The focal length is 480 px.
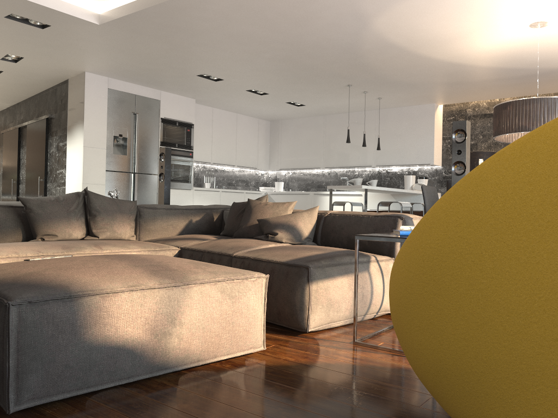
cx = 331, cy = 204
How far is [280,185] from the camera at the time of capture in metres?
9.97

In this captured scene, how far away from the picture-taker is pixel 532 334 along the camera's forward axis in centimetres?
91

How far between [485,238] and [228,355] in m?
1.51

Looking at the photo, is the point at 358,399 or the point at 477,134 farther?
the point at 477,134

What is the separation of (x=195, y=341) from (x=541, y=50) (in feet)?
16.3

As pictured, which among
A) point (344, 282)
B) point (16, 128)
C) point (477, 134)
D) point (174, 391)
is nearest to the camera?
point (174, 391)

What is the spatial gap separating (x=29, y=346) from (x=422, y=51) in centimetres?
492

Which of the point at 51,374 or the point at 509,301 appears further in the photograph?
the point at 51,374

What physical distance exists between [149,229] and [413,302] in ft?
11.2

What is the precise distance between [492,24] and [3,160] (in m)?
9.17

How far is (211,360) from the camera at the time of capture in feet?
6.69

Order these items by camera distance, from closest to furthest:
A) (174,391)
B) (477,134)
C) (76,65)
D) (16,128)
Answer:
(174,391) → (76,65) → (477,134) → (16,128)

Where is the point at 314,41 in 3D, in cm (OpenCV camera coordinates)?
(-18, -177, 520)

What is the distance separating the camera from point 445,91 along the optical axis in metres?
7.22

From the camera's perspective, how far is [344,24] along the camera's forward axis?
4.69 meters

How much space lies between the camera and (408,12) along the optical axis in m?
4.38

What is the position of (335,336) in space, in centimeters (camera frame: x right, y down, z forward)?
(2, 72, 261)

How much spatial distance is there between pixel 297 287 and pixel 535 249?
1844mm

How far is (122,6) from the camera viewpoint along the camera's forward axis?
463 cm

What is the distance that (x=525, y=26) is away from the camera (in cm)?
464

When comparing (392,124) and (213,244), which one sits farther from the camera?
(392,124)

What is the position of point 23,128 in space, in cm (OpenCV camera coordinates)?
(-547, -135, 851)

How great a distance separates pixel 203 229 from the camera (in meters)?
4.38
